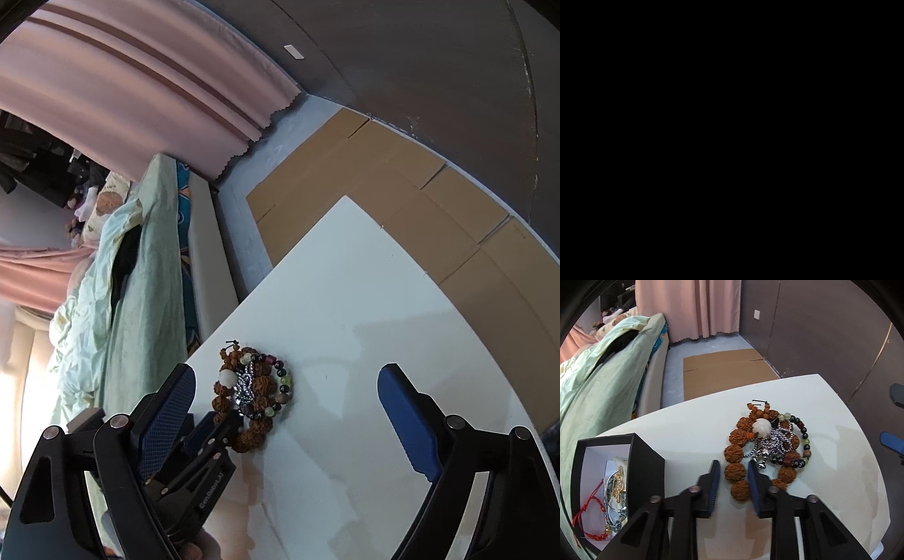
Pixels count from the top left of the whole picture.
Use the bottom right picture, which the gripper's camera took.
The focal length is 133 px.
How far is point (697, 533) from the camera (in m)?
0.092
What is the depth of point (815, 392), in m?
0.183
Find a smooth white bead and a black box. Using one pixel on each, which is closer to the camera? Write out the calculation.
Smooth white bead: at (761, 428), depth: about 12.1 cm
Black box: at (644, 463), depth: about 8.4 cm
Compare the depths: 8.4 < 12.1
Answer: black box
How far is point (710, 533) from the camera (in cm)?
9.3
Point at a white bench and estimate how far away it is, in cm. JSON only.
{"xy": [689, 428], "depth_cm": 14.7}
